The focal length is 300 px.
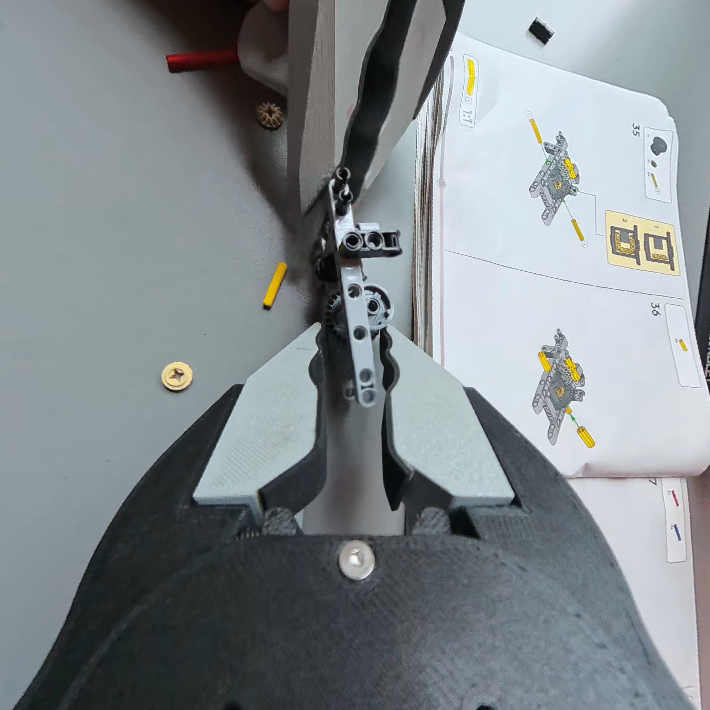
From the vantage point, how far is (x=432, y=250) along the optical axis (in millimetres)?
160

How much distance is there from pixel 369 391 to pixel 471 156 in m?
0.16

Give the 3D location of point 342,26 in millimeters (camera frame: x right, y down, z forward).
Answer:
(-4, -101, 91)

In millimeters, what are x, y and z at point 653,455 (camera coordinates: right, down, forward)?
(177, 60, 177)

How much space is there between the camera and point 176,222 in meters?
0.14

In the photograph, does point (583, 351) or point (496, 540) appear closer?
point (496, 540)

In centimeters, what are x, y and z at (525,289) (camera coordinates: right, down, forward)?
(10.1, -3.9, 17.7)

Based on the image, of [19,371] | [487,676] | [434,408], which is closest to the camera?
[487,676]

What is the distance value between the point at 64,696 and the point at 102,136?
0.20m

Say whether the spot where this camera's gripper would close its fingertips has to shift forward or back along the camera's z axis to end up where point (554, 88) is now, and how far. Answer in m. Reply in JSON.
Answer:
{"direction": "forward", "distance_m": 0.048}

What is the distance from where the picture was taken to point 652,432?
17.8 cm

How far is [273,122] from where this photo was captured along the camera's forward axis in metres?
0.16

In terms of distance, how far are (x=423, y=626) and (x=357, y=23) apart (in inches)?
6.04

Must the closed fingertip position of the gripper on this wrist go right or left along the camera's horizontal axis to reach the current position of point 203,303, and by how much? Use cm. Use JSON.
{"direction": "left", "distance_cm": 7.3}

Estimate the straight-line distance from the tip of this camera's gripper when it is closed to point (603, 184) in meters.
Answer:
0.20

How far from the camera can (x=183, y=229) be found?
0.14 m

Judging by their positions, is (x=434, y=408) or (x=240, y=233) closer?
(x=434, y=408)

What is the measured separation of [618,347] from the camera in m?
0.19

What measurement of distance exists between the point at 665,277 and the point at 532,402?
0.14 m

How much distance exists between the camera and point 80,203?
0.14 meters

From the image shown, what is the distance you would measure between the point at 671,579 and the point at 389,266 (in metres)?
0.26

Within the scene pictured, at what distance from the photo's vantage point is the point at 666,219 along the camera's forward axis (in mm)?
211

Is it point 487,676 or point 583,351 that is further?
point 583,351

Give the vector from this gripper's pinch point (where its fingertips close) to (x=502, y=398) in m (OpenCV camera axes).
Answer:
(0.080, 0.037, 0.008)

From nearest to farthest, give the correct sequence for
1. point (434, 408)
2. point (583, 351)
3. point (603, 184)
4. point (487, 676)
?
point (487, 676) → point (434, 408) → point (583, 351) → point (603, 184)

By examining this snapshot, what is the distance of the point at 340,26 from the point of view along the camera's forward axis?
0.298 ft

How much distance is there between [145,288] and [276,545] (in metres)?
0.14
